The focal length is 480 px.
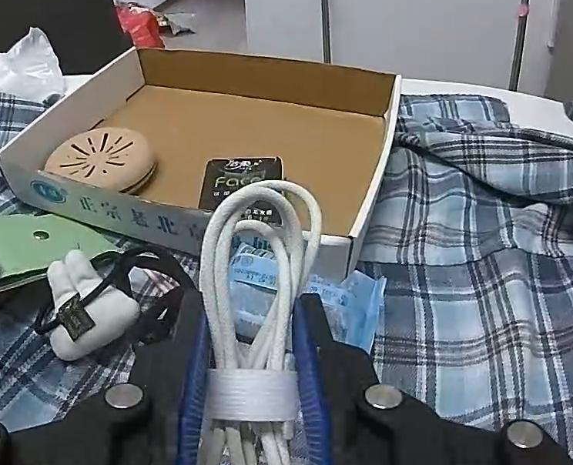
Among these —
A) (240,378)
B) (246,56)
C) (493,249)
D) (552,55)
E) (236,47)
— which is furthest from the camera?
(236,47)

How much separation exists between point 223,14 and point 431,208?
319.4 cm

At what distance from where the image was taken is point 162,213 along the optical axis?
0.244 m

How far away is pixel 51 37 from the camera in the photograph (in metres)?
0.959

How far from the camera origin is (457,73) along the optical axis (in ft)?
4.322

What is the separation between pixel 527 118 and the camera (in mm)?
391

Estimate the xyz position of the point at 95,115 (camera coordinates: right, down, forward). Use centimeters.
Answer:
(-15.8, -9.6, 36.3)

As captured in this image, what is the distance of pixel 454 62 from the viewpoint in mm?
1297

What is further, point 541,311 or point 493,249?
point 493,249

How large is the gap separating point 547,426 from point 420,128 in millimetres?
244

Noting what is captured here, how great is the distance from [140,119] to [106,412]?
33.8cm

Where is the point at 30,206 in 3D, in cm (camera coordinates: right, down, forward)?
(-18.2, -1.5, 30.2)

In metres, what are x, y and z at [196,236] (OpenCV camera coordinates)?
(-0.048, 0.003, 0.248)

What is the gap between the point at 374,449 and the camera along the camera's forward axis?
0.073 m

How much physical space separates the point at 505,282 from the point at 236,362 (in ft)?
0.569

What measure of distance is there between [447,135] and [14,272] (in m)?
0.290

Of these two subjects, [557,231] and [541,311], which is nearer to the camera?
[541,311]

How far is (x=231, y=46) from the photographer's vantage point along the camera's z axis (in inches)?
100.96

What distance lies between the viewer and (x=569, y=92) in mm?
1056

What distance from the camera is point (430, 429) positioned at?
0.236ft

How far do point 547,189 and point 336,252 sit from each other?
5.92 inches

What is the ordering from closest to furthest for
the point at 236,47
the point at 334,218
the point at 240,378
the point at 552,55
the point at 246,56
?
the point at 240,378 → the point at 334,218 → the point at 246,56 → the point at 552,55 → the point at 236,47

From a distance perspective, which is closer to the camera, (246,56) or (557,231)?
(557,231)
